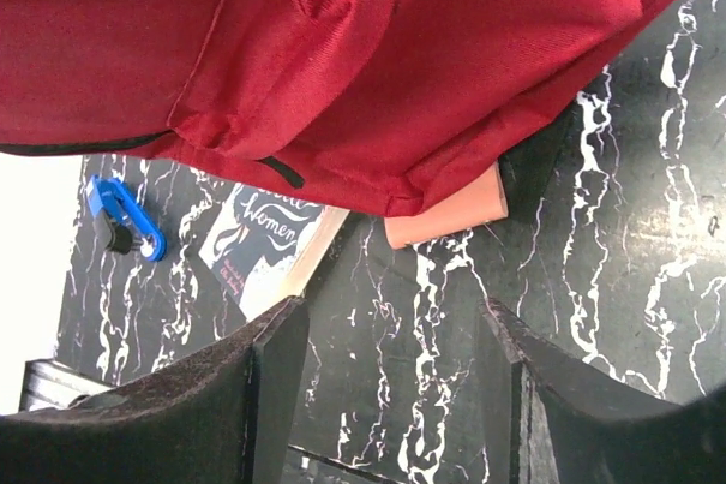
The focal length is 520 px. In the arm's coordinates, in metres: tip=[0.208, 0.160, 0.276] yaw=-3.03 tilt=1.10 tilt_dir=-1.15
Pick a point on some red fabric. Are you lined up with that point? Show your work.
Red fabric: at (330, 36)
Spot straight below the gripper: (590, 314)
Offset right in the picture: about -0.028 m
Offset up in the picture: about 0.097 m
Picture right, in the arm's axes = (cos(yaw), sin(yaw)) = (cos(-3.03), sin(-3.03)) = (-0.994, -0.111)
Picture up, in the arm's axes = (-sin(yaw), cos(yaw)) = (0.111, -0.994)
Move = offset right * picture right + offset up * picture up = -0.028 * (-0.994, -0.111) + 0.097 * (0.111, -0.994) = (0.039, -0.093) m
Target = tip + move = (0.208, 0.160) + (0.039, -0.093) = (0.247, 0.067) m
Distance to move = sqrt(0.039^2 + (-0.093)^2) = 0.101 m
Lined up (within 0.02 m)? 0.101 >= 0.02, so no
